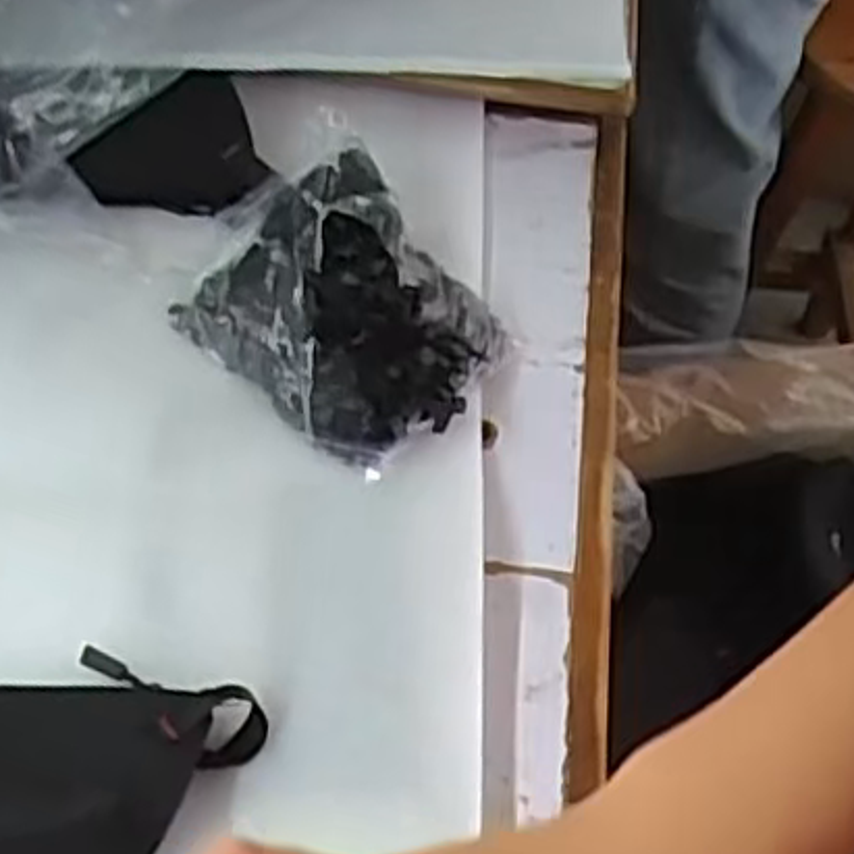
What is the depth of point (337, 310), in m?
0.629
